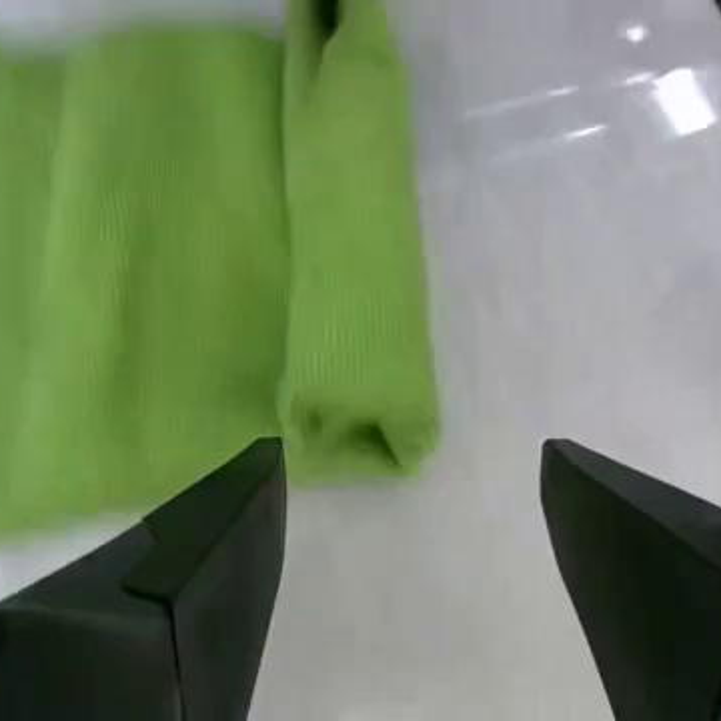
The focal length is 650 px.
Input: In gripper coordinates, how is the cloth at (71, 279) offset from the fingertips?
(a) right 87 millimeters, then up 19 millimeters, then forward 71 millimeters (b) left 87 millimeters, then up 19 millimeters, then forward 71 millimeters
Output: b
